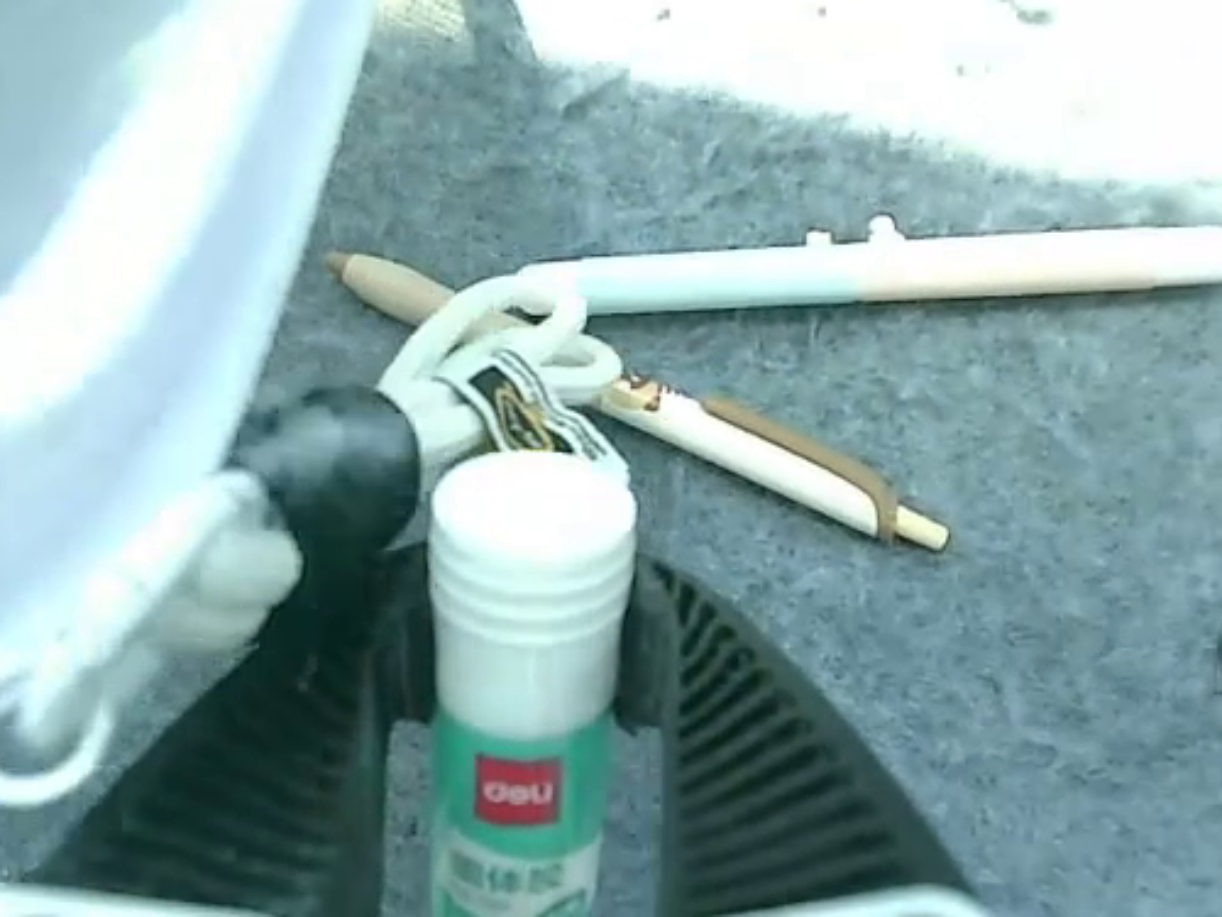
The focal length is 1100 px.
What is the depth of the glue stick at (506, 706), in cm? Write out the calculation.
Real size ≈ 1.8 cm
Opposite edges: (438, 706), (609, 706)
Size in pixels = 609 - 438 = 171 px
Depth = focal length · real size / size in pixels = 1100 · 1.8 / 171 = 11.6 cm
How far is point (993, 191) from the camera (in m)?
0.223
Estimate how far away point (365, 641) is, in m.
0.108
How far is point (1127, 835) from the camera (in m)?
0.237
